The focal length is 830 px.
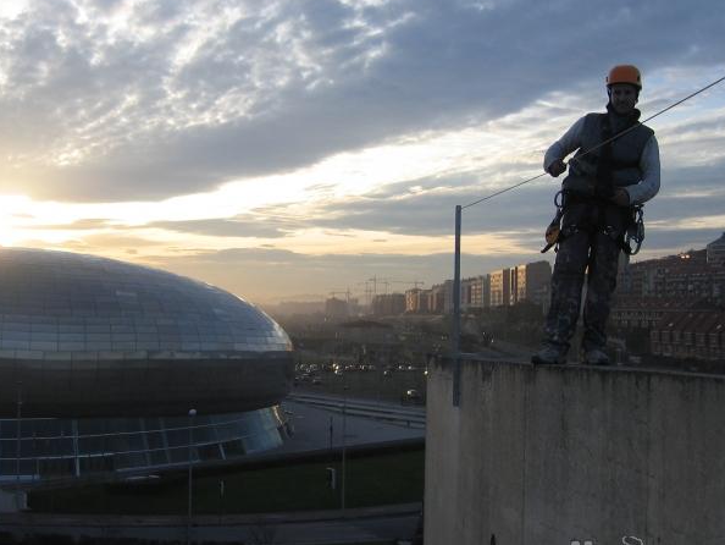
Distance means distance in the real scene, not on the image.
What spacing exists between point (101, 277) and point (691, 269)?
159 feet

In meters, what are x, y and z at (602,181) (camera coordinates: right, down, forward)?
(1.99, -0.76, 7.01)

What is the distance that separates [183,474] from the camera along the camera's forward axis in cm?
4499

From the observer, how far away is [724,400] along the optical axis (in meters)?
4.28

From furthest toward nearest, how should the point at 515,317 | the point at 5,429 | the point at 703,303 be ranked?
the point at 5,429
the point at 515,317
the point at 703,303

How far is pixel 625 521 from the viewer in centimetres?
494

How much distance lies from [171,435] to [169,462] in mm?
2211

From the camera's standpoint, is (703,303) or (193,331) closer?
(703,303)

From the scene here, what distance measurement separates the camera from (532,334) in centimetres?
1223

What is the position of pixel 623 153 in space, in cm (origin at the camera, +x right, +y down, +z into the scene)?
(216, -99, 701)

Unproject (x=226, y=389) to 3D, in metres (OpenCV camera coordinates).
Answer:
(-8.80, 7.54, 53.44)

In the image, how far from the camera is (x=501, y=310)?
1925 centimetres

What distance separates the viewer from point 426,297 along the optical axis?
6204cm

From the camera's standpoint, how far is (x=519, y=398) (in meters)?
6.32

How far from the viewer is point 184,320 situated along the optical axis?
52180mm

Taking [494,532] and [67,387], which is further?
[67,387]

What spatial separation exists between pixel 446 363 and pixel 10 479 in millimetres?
42984

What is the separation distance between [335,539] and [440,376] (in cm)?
2820

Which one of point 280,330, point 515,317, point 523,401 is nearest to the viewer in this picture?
point 523,401

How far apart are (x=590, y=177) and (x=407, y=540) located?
96.4 ft

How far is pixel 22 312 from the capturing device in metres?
47.3

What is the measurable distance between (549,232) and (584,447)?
253 centimetres
